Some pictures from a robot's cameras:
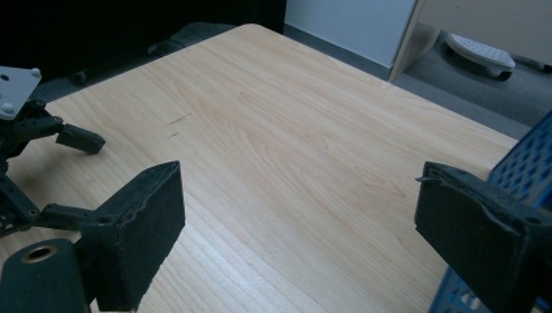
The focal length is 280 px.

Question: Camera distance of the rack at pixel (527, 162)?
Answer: About 22.8 cm

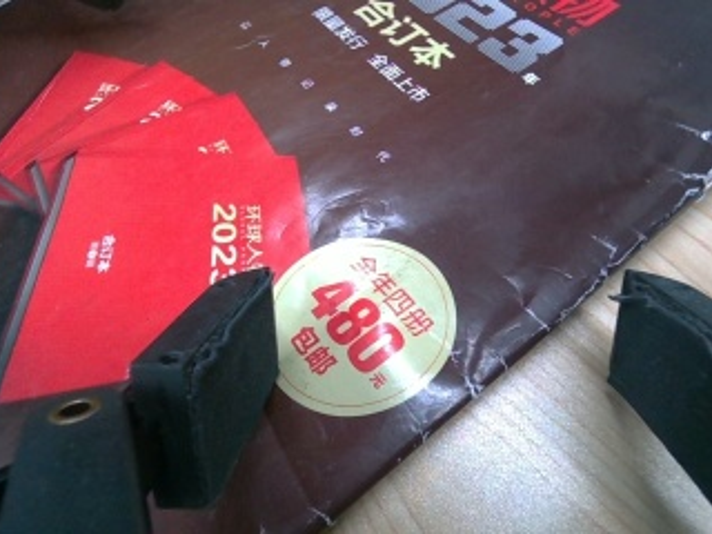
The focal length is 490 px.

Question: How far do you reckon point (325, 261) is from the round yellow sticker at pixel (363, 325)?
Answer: About 2.0 cm

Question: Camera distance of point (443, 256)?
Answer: About 11.4 cm

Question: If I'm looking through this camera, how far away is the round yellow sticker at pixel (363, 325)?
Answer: About 10.8 cm

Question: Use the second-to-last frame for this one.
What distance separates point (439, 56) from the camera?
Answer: About 173.5 cm

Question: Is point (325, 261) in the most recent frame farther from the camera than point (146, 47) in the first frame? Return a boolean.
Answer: False

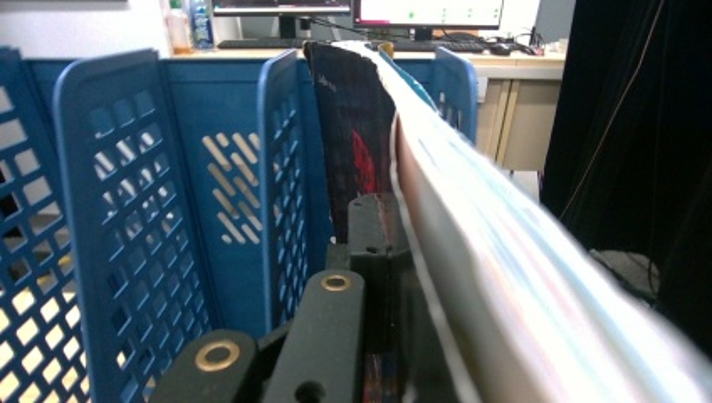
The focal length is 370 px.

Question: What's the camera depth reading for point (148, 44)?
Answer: About 123.4 cm

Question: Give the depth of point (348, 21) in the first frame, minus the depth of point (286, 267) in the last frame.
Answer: 129.6 cm

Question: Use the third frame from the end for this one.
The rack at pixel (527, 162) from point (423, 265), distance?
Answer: About 11.9 cm

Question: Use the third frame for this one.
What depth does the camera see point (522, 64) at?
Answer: About 122.2 cm

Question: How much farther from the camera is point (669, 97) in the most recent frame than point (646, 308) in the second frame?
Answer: 85.5 cm

